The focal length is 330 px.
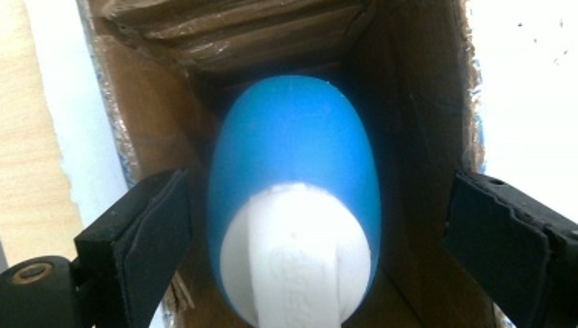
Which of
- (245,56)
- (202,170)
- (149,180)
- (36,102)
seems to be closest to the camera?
(149,180)

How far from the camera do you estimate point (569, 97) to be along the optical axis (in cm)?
26.2

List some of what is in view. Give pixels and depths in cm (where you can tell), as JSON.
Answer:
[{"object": "box", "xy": [420, 133], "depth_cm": 12.6}, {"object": "blue bottle", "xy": [292, 170]}]

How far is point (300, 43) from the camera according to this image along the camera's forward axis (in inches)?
6.93

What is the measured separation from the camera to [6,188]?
0.279m

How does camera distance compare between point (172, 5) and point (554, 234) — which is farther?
point (172, 5)

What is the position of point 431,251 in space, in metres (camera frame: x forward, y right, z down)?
(0.136, 0.058, 0.036)

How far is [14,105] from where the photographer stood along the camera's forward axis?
0.272 meters

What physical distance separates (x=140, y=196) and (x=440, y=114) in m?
0.093

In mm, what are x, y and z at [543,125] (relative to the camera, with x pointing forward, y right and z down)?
(264, 201, -30)

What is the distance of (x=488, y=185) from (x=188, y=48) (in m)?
0.126

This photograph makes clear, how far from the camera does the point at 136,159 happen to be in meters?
0.096

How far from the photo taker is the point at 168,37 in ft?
0.421

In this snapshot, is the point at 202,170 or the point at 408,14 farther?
the point at 202,170

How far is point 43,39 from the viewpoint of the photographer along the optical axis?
0.855 feet

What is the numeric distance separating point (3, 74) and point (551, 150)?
0.448 meters

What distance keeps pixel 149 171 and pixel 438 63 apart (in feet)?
0.308

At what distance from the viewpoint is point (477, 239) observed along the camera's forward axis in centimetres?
8.0
